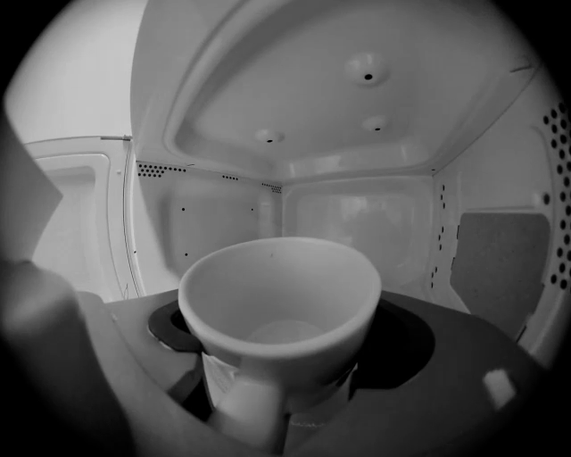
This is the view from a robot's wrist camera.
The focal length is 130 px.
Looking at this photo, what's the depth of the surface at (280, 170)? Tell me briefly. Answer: 55.2cm from the camera.
